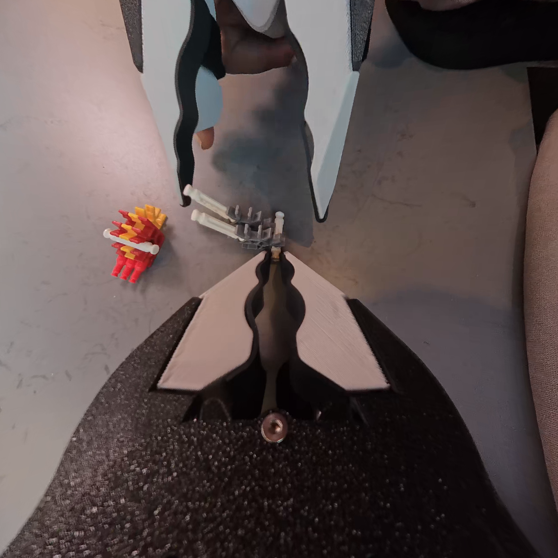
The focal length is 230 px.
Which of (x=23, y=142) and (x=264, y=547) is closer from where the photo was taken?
(x=264, y=547)

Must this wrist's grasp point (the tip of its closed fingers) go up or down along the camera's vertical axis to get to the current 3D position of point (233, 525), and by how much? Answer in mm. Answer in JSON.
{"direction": "down", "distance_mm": 56}

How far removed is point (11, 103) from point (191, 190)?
0.647ft

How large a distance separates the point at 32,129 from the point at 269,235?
0.689 feet

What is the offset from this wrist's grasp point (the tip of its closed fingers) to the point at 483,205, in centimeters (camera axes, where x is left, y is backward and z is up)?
(-14.5, -1.3, 3.8)

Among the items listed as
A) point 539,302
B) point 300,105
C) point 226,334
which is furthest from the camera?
point 300,105

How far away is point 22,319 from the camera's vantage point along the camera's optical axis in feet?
0.47

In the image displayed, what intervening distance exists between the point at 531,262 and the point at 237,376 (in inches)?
7.60

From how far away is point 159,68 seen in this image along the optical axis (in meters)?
0.11

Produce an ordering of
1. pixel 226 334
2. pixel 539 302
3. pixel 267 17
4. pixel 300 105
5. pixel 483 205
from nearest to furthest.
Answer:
pixel 226 334 → pixel 267 17 → pixel 539 302 → pixel 483 205 → pixel 300 105

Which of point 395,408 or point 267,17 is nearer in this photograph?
point 395,408

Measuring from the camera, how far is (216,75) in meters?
0.15

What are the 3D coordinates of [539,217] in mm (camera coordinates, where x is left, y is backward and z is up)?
(-170, -153, 40)

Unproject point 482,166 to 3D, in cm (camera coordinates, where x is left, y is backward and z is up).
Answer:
(-15.2, -17.4, 8.4)

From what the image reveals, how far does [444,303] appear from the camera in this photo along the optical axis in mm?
148

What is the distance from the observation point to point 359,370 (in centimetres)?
6.9

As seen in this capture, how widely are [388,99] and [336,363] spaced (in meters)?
0.22

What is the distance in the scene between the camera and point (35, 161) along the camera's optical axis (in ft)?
0.57

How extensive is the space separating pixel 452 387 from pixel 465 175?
0.486ft

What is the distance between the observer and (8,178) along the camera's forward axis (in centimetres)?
16.9

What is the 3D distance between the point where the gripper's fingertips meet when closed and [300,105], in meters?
0.13

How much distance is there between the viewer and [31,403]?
0.13 m

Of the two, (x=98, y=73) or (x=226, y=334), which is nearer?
(x=226, y=334)

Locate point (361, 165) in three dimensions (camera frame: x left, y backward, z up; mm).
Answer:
(-62, -175, 84)

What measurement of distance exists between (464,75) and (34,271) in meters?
0.36

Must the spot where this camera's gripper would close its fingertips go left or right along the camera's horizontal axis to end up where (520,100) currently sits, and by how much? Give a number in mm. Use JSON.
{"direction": "right", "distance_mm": 196}

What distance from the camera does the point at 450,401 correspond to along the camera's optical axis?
0.201ft
